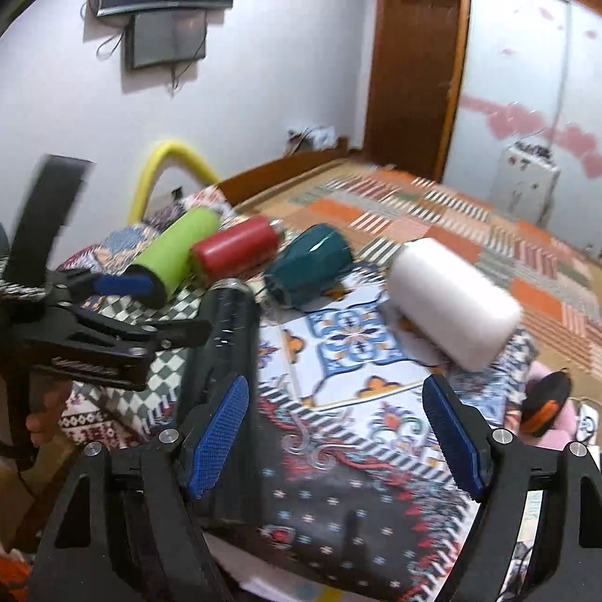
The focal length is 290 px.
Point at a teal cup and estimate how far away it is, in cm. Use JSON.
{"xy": [312, 264], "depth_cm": 28.7}
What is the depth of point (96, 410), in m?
0.20
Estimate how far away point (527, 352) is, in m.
0.28
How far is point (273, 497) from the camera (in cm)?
16.8
